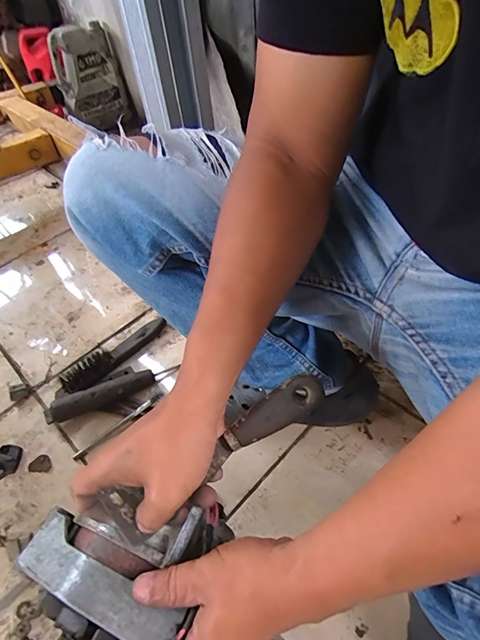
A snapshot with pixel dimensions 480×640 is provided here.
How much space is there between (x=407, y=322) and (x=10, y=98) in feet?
4.77

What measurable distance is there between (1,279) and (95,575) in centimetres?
81.8

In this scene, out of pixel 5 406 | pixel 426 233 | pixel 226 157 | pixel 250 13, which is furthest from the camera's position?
pixel 250 13

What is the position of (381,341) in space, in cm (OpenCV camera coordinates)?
(13.6, 2.1, 35.9)

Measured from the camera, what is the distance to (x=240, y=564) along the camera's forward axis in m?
0.25

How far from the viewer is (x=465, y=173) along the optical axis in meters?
0.22

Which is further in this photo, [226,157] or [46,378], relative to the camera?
[46,378]

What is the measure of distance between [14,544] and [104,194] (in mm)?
465

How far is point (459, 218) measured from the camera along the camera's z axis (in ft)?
0.79

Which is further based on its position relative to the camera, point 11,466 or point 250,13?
point 250,13

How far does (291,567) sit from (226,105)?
3.665 feet

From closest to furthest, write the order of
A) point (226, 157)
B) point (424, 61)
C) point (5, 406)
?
point (424, 61) → point (226, 157) → point (5, 406)

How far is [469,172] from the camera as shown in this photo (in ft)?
0.71

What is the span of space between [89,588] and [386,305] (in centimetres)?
32.5

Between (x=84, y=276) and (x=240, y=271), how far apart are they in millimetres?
700

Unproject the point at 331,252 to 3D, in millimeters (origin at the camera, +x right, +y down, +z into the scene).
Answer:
(87, -64, 354)

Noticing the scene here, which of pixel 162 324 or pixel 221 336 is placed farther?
pixel 162 324

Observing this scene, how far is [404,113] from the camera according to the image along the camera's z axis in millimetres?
284

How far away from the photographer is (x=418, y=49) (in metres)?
0.22

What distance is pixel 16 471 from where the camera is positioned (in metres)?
0.58

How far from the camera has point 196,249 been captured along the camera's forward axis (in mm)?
357

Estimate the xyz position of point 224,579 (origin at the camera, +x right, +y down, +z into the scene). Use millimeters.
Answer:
(-10, 171, 246)

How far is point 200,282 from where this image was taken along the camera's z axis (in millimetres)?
414
